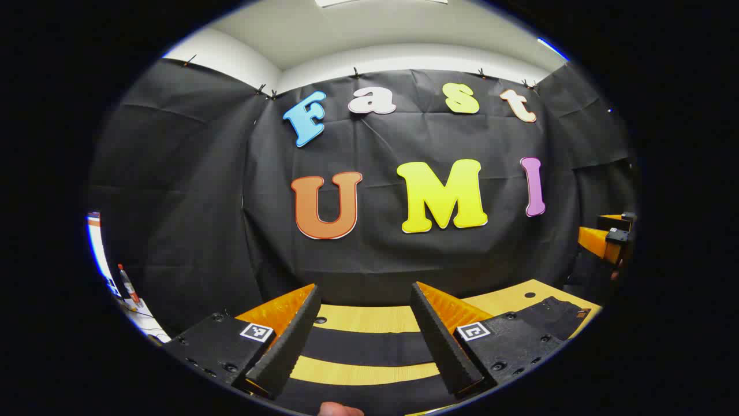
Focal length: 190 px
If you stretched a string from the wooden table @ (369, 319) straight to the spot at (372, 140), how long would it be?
76.9 centimeters
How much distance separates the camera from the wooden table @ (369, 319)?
54.5 centimeters
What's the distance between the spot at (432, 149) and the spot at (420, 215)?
30.6 centimeters
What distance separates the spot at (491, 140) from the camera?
63.6 centimeters
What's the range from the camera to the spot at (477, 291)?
60.1 centimeters
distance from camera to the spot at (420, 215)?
64.4 centimeters
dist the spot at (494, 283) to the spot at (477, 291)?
9.1 centimeters
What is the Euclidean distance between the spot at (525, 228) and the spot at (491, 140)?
46.2 centimeters
